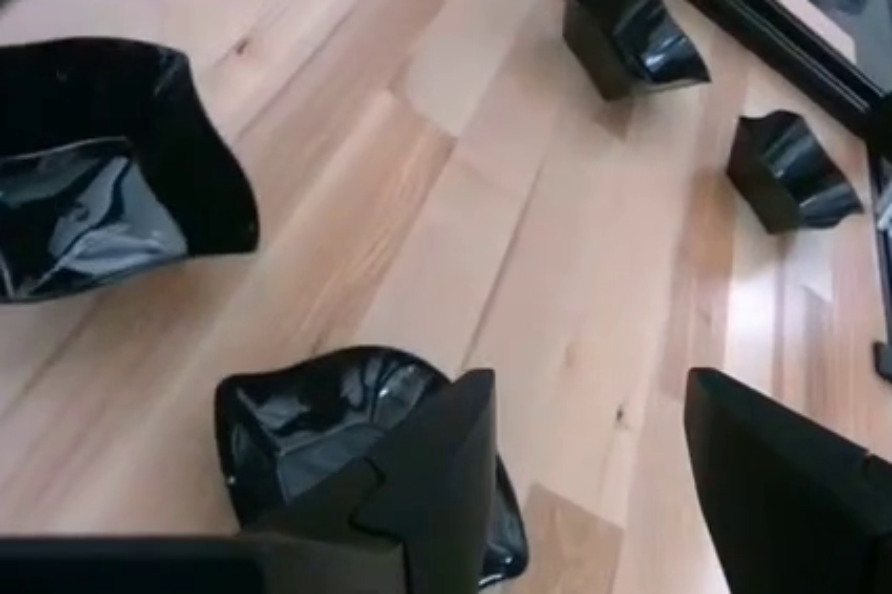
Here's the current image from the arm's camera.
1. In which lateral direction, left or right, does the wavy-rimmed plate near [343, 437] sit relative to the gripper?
left
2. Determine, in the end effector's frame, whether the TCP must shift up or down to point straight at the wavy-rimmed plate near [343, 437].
down
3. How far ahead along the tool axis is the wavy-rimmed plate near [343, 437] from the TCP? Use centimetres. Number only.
8.8
